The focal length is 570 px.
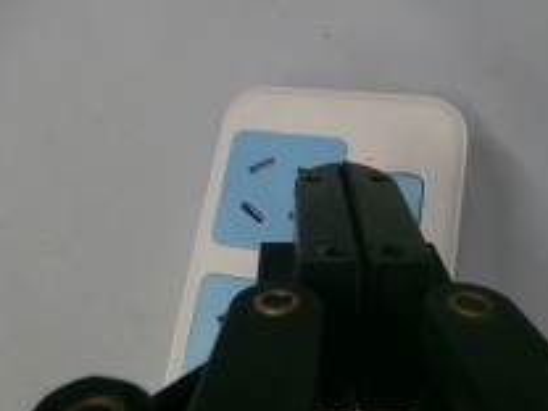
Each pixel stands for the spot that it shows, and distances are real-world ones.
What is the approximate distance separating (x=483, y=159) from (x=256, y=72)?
84 mm

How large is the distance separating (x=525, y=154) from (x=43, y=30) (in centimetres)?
19.6

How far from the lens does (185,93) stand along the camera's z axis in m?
0.21

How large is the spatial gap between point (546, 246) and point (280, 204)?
0.256 feet

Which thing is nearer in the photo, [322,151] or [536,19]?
[322,151]

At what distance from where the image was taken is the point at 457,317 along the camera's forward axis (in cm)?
6.8

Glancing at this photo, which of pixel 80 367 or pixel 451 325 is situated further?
pixel 80 367

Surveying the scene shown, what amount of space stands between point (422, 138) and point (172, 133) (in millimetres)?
95

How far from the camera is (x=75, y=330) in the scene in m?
0.20

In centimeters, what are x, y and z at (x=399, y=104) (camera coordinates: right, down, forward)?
(3.5, -2.8, 15.7)

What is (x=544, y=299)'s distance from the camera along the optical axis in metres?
0.16

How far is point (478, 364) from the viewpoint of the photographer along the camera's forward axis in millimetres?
61

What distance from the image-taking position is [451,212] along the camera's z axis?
146 millimetres

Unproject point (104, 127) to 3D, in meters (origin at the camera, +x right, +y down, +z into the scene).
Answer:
(-0.065, -0.030, 0.218)

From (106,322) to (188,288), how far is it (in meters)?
0.05

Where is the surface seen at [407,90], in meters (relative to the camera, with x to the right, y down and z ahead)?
(0.044, -0.038, 0.187)

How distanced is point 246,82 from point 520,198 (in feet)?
0.33

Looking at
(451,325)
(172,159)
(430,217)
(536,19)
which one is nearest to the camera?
(451,325)

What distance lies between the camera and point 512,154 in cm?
17.3

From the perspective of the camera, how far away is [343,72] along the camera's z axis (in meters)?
0.20

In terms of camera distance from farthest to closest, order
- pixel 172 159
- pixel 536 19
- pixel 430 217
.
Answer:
pixel 172 159, pixel 536 19, pixel 430 217

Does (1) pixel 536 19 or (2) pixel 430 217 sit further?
(1) pixel 536 19

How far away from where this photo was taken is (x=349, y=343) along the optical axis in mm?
77
